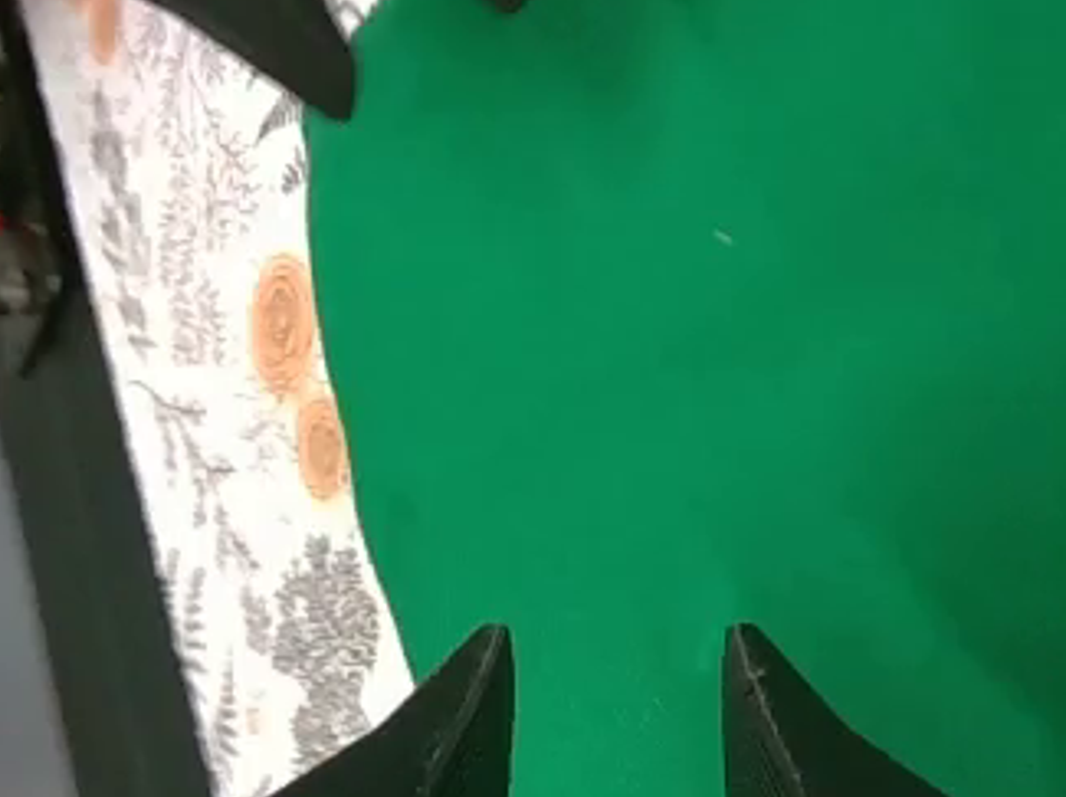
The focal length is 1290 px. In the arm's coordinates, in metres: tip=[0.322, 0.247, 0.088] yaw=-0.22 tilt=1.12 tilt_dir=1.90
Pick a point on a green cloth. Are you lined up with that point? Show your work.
Green cloth: pixel (929, 273)
Going straight down, the gripper lands at: (897, 621)
Offset right in the image ≈ 0.006 m
Offset up in the image ≈ 0.050 m
Image right, in the arm's axes = (cos(yaw), sin(yaw)) = (cos(-0.22), sin(-0.22)) = (0.976, -0.218)
Image up, in the arm's axes = (-sin(yaw), cos(yaw)) = (0.218, 0.976)
Move = offset right · image right + offset up · image up = 0.006 · (0.976, -0.218) + 0.050 · (0.218, 0.976) = (0.017, 0.047) m
New position = tip + move = (0.322, 0.247) + (0.017, 0.047) = (0.339, 0.294) m
Distance to move = √(0.017² + 0.047²) = 0.050 m
Lined up (within 0.02 m)? 0.050 ≥ 0.02, so no
